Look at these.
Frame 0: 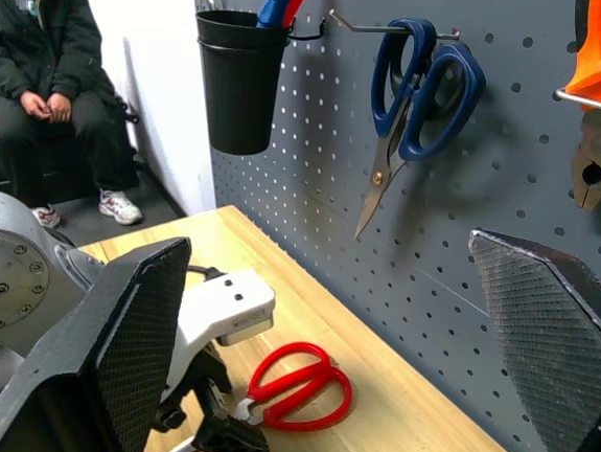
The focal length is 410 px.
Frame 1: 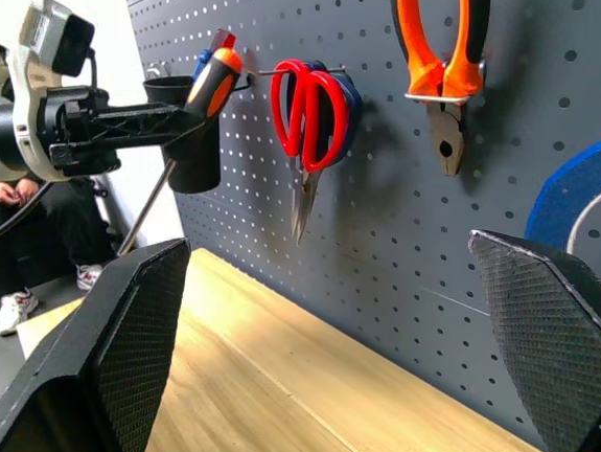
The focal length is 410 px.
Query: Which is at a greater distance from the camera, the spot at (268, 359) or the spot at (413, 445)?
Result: the spot at (268, 359)
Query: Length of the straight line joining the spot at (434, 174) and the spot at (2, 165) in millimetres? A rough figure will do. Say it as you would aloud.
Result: three hundred thirty-two millimetres
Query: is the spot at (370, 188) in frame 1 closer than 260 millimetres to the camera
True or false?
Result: false
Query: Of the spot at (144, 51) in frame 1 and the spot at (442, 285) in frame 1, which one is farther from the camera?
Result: the spot at (144, 51) in frame 1
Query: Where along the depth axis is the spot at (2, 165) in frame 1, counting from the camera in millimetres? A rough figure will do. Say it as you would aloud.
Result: three hundred ten millimetres
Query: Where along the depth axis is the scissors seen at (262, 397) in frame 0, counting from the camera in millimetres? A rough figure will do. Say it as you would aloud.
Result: three hundred sixty-nine millimetres
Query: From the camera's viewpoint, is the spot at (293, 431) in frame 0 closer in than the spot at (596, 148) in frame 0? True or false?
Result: false
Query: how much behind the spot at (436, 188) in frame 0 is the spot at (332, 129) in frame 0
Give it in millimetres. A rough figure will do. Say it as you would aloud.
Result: ninety-one millimetres
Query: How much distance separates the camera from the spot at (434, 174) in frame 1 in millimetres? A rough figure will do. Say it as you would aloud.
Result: three hundred seventeen millimetres
